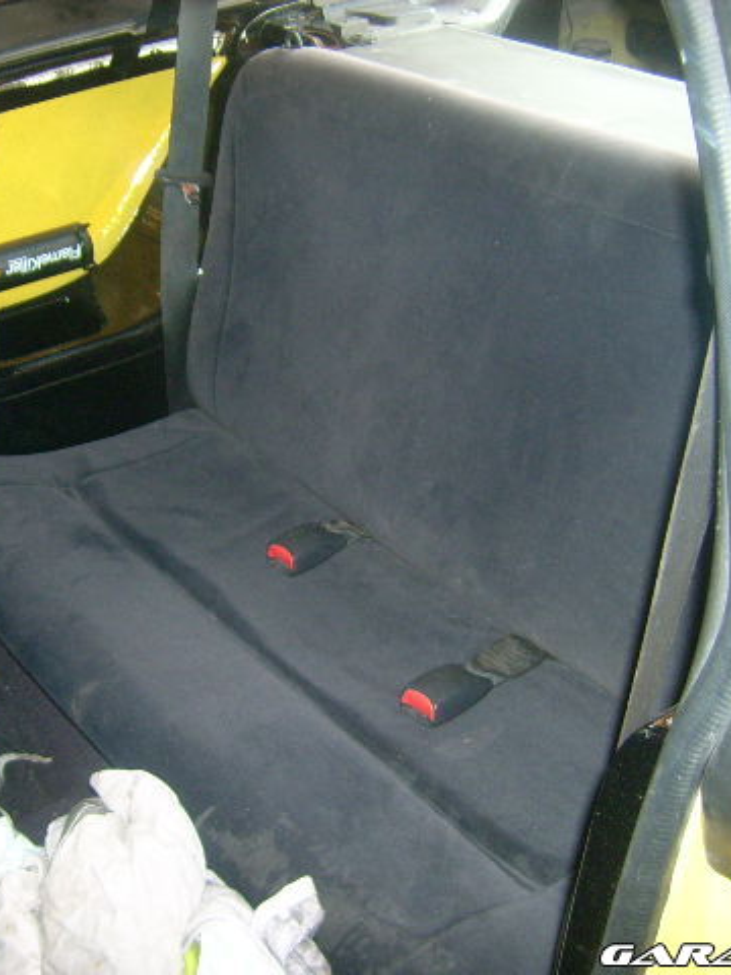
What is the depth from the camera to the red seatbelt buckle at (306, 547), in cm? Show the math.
Opposite edges: (272, 565), (349, 523)
Physical span parallel to the image plane ≈ 9.8 cm
Span in pixels = √((349 − 272)² + (565 − 523)²) = 88 px
Focal length ≈ 1310 px
Depth = focal length × physical span / span in pixels = 1310 × 9.8 / 88 = 145.9 cm
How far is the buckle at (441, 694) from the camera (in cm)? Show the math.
Opposite edges: (399, 703), (495, 683)
Physical span parallel to the image plane ≈ 9.4 cm
Span in pixels = √((495 − 399)² + (703 − 683)²) = 98 px
Depth = focal length × physical span / span in pixels = 1310 × 9.4 / 98 = 125.7 cm
